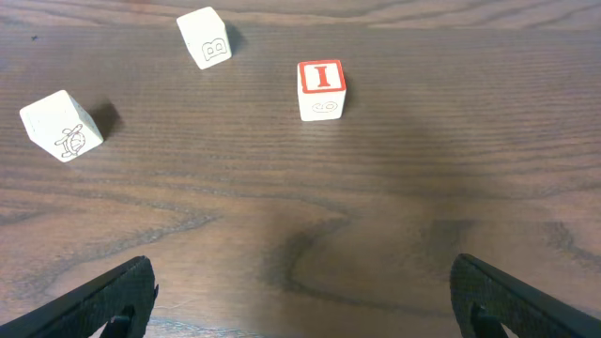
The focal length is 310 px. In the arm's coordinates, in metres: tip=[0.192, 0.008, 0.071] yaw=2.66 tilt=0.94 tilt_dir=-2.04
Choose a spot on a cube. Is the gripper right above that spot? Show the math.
Cube: pixel (201, 24)
Going straight down, the gripper lands at: (299, 305)
Error right in the picture: about -0.075 m
Error up in the picture: about 0.192 m
Picture right, in the arm's axes = (cos(yaw), sin(yaw)) = (cos(2.66), sin(2.66)) = (-0.886, 0.463)
Picture up, in the arm's axes = (-sin(yaw), cos(yaw)) = (-0.463, -0.886)
Move = error right * picture right + error up * picture up = -0.075 * (-0.886, 0.463) + 0.192 * (-0.463, -0.886) = (-0.022, -0.205) m
Goal = tip + move = (0.192, 0.008) + (-0.022, -0.205) = (0.170, -0.197) m
Distance to move = sqrt((-0.022)^2 + (-0.205)^2) = 0.206 m
Lined up (within 0.02 m)? 0.206 >= 0.02, so no
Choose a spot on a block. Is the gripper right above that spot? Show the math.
Block: pixel (59, 125)
Going straight down, the gripper lands at: (299, 305)
Error right in the picture: about -0.153 m
Error up in the picture: about 0.100 m
Picture right, in the arm's axes = (cos(yaw), sin(yaw)) = (cos(2.66), sin(2.66)) = (-0.886, 0.463)
Picture up, in the arm's axes = (-sin(yaw), cos(yaw)) = (-0.463, -0.886)
Move = error right * picture right + error up * picture up = -0.153 * (-0.886, 0.463) + 0.100 * (-0.463, -0.886) = (0.089, -0.159) m
Goal = tip + move = (0.192, 0.008) + (0.089, -0.159) = (0.281, -0.151) m
Distance to move = sqrt(0.089^2 + (-0.159)^2) = 0.182 m
Lined up (within 0.02 m)? 0.182 >= 0.02, so no
